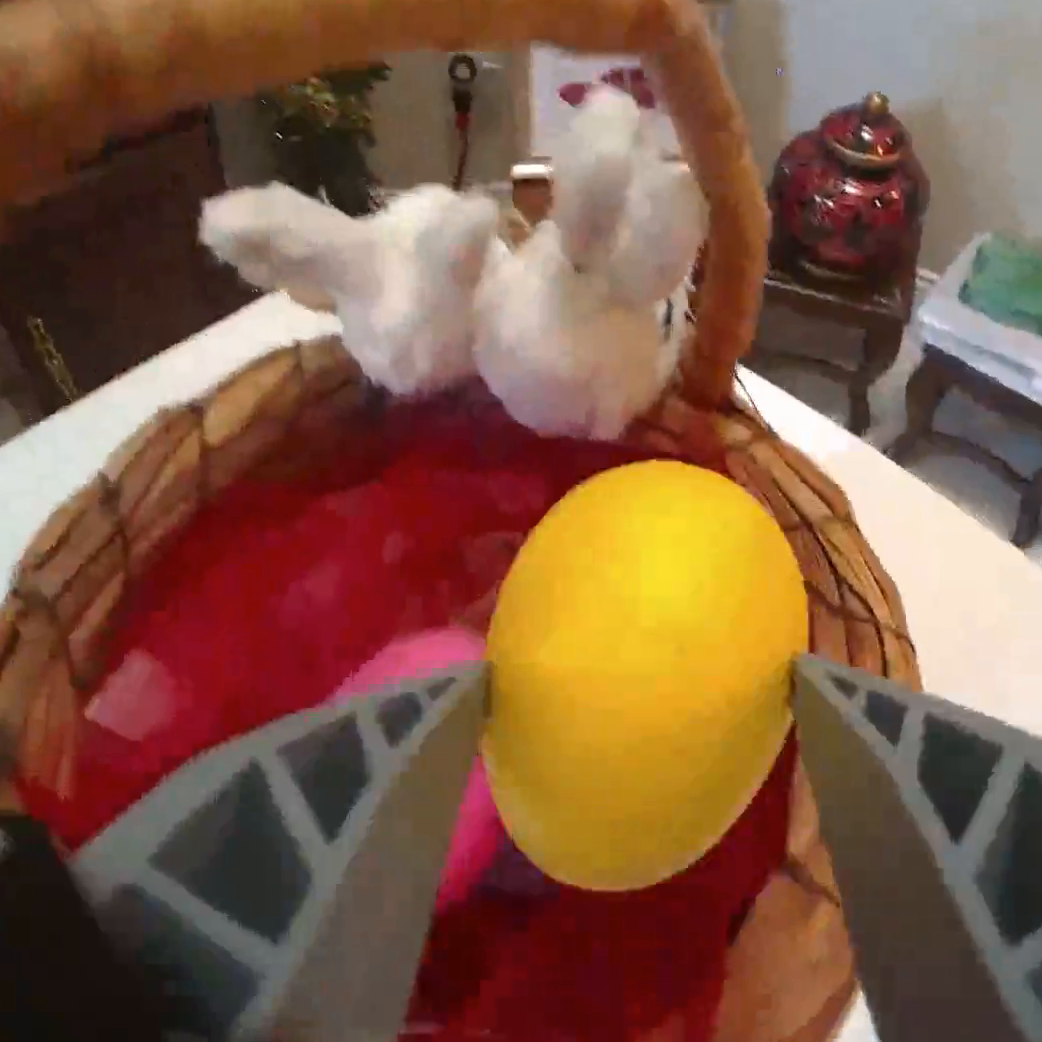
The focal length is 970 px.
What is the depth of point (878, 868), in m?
0.094
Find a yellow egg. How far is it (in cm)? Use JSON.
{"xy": [646, 674], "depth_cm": 11.7}
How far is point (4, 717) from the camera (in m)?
0.199
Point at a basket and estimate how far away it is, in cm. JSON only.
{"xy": [846, 578], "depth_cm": 25.0}
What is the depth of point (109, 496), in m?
0.242
